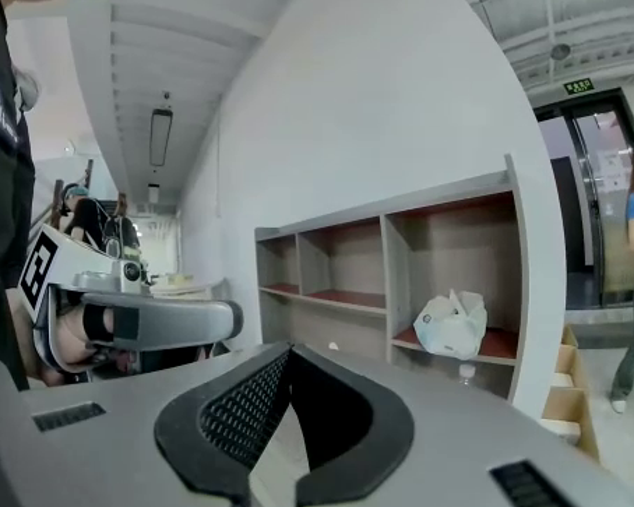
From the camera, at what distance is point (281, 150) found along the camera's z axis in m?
0.953

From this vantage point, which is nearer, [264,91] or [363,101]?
[363,101]

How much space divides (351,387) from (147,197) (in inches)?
194.87

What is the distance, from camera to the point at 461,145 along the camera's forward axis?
0.413 m

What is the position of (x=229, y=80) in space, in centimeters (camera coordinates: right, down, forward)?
(-79.4, -164.7, 151.8)

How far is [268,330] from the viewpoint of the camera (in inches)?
36.04

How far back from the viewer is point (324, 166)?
29.46 inches

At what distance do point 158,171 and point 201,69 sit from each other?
235.1cm

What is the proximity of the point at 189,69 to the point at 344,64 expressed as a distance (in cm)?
166.1

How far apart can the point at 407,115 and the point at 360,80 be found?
24.3 cm

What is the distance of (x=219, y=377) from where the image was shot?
0.225 ft

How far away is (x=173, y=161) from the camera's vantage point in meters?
2.702

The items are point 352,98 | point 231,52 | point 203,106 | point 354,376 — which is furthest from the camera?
point 203,106

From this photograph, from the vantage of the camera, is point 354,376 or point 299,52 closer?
point 354,376

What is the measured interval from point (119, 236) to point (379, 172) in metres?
1.596

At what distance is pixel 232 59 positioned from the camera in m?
1.295

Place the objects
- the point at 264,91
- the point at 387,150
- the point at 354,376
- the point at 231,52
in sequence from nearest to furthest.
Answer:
the point at 354,376 < the point at 387,150 < the point at 264,91 < the point at 231,52

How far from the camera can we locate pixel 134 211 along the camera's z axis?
3.272 metres

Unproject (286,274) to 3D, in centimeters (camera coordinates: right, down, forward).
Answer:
(-13.2, 9.4, 92.6)

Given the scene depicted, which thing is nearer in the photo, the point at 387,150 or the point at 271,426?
the point at 271,426

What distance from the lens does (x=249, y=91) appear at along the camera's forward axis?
1.223m

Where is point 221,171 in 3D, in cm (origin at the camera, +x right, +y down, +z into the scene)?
(-84.2, -73.1, 166.3)

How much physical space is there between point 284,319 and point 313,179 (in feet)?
2.090
